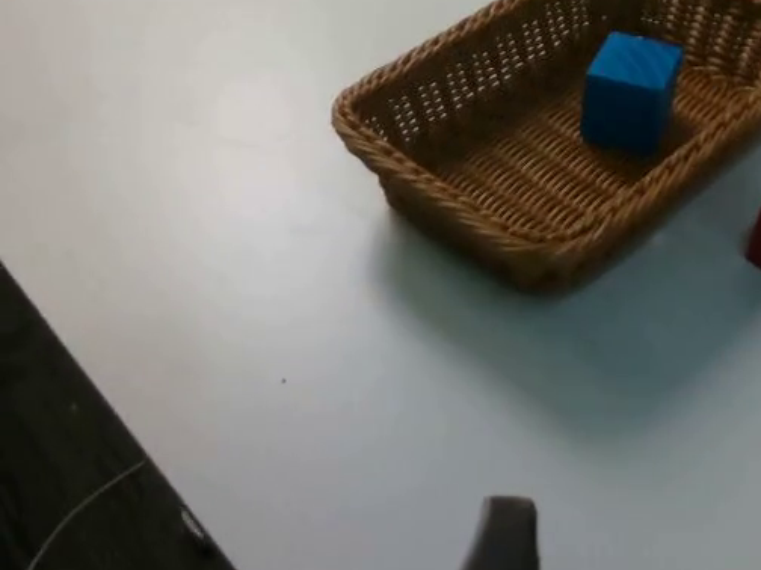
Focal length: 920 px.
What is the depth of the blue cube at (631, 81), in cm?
57.8
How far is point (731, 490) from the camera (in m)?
0.457
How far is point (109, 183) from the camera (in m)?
0.606
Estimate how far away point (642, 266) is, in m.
0.556
